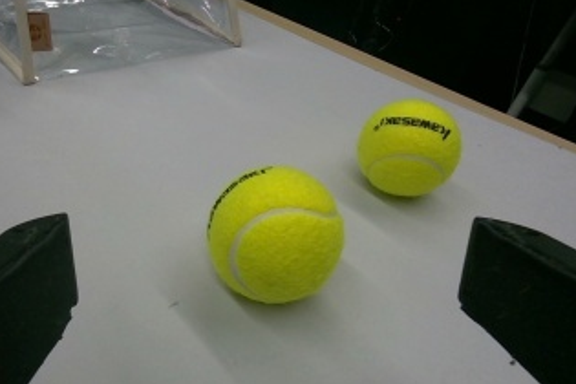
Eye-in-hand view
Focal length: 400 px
Using top-left origin pixel coordinates, which of the small brown tag located at <39, 17> or the tennis ball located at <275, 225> has the maximum vertical coordinate? The tennis ball
Suppose you skip the tennis ball except when it is nearer the camera than the small brown tag located at <39, 17>. Do you skip the tennis ball? No
Cutting the photo along a vertical line between the tennis ball and the small brown tag located at <39, 17>, which half, left or right, would the tennis ball end up in? Right
After a 90-degree clockwise rotation of the image, is the small brown tag located at <39, 17> positioned above or below the tennis ball? Above
